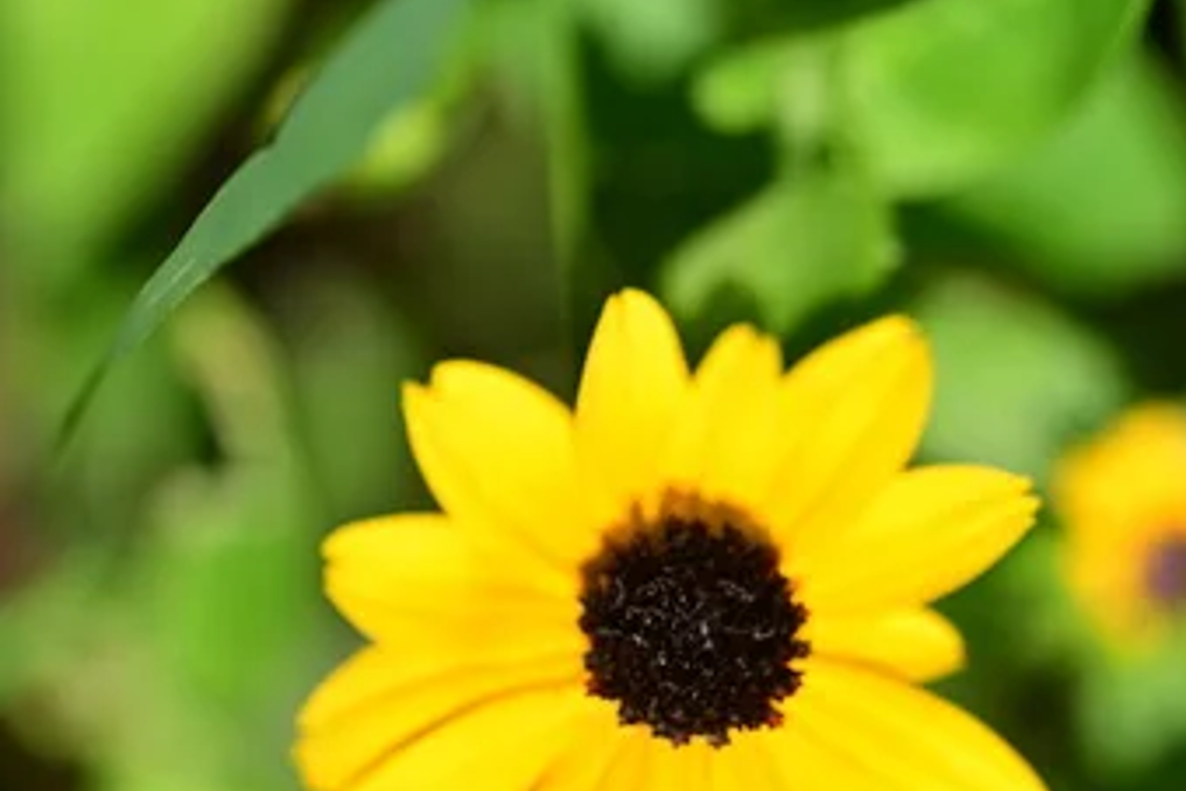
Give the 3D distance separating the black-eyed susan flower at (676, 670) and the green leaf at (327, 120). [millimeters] Just about 41 millimeters.
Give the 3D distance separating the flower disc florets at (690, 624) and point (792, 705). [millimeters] Just about 9 millimeters.
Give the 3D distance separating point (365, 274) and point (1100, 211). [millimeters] Just about 80 millimeters.
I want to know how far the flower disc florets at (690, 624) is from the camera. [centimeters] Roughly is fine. Estimated at 25 centimeters.
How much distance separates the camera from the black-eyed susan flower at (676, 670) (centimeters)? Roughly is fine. About 25 centimeters.
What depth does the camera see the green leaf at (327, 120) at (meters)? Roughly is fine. It's 0.25 meters away.
